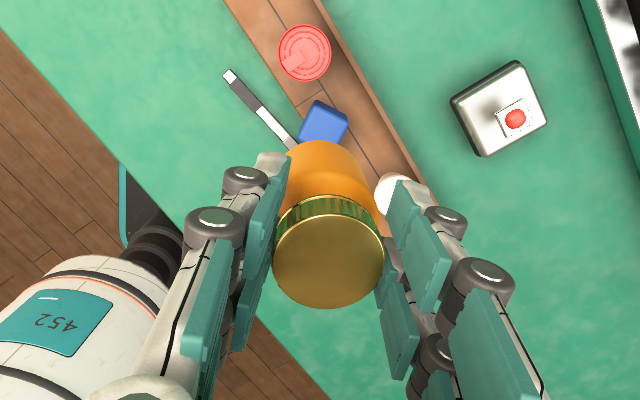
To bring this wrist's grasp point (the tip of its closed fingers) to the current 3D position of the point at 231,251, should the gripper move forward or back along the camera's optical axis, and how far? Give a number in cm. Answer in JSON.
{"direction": "back", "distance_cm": 6.0}

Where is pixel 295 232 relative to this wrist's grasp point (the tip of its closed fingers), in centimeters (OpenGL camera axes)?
(-1.4, 0.3, 0.5)

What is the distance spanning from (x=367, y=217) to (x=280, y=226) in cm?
3.6

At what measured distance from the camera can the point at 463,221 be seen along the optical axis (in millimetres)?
127

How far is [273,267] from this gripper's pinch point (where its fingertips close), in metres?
0.03

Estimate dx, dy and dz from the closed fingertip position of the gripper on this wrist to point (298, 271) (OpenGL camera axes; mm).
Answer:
(-14, -13, -2)

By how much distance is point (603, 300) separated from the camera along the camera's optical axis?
646 millimetres

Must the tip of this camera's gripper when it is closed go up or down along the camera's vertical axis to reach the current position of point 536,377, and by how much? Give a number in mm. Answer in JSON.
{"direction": "down", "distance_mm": 17}

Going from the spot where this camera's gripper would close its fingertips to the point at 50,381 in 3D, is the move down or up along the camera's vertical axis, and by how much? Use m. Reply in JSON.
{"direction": "down", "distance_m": 0.219}

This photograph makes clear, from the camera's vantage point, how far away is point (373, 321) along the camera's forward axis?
676 millimetres

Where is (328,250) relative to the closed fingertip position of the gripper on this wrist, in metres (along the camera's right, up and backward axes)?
(-0.002, -0.004, 0.001)

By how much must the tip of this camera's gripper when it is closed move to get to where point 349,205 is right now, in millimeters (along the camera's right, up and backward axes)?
(7, 13, -4)

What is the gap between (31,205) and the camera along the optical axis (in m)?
1.44

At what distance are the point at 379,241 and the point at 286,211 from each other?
0.133 feet

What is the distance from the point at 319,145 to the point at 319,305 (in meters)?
0.09

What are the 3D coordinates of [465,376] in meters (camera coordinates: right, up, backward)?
(0.032, -0.039, -0.084)

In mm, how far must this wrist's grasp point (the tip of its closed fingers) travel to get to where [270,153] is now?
42

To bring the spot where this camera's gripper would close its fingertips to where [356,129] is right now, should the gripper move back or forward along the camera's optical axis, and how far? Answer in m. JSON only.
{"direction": "forward", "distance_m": 0.379}

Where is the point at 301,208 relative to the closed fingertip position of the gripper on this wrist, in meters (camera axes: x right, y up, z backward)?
(-0.012, 0.012, -0.002)

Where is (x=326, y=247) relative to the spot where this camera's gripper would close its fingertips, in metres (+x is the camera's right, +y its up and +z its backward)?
(-0.003, -0.003, 0.002)
